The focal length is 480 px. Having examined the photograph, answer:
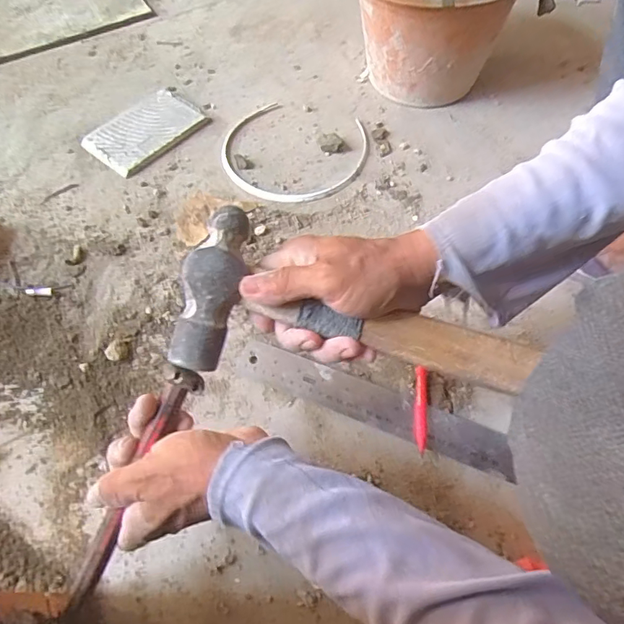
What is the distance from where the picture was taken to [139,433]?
0.32m

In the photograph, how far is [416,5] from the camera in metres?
0.54

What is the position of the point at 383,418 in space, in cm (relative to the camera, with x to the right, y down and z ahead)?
(6.7, 10.1, 45.1)

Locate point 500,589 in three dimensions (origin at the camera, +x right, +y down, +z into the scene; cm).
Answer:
(8.9, 13.2, 22.7)

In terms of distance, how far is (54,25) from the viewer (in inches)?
29.66

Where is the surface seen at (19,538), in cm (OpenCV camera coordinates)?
(-24.7, 19.2, 40.4)

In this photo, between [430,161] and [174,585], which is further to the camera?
[430,161]

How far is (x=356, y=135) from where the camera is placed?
0.66 metres

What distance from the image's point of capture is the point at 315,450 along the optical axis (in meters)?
0.44

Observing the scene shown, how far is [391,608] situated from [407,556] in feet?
0.08

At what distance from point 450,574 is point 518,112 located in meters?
0.64

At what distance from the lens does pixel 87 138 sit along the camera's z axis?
63.4cm

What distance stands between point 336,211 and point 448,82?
0.26m

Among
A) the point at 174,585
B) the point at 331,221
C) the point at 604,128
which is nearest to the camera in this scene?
the point at 604,128

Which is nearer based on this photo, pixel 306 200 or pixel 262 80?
pixel 306 200

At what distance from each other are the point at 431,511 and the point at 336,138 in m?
0.47

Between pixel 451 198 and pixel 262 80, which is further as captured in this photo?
pixel 262 80

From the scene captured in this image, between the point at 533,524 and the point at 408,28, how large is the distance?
0.59 meters

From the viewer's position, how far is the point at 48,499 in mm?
421

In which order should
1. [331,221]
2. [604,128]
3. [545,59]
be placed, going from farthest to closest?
[545,59] → [331,221] → [604,128]

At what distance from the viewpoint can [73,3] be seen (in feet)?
2.58

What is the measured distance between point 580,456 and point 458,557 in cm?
15.7

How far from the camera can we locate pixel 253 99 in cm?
69.6
